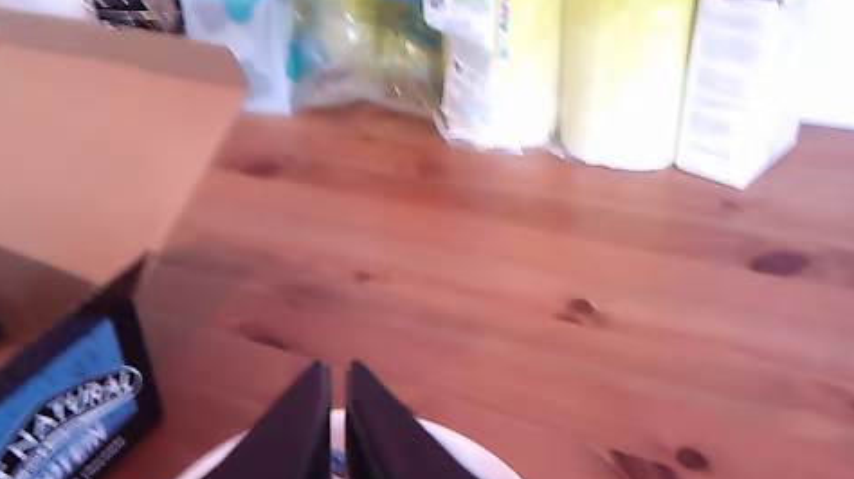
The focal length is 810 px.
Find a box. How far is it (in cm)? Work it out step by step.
Position in the image: (750, 54)
Edges: (690, 57), (801, 75)
Apparent size = sqrt((801 - 690)^2 + (75 - 57)^2) = 112 px
Physical size: about 8.4 cm
Depth = focal length * physical size / apparent size = 810 * 8.4 / 112 = 60.8 cm
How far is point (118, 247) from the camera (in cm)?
45.9
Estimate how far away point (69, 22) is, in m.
0.54
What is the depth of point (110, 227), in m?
0.47
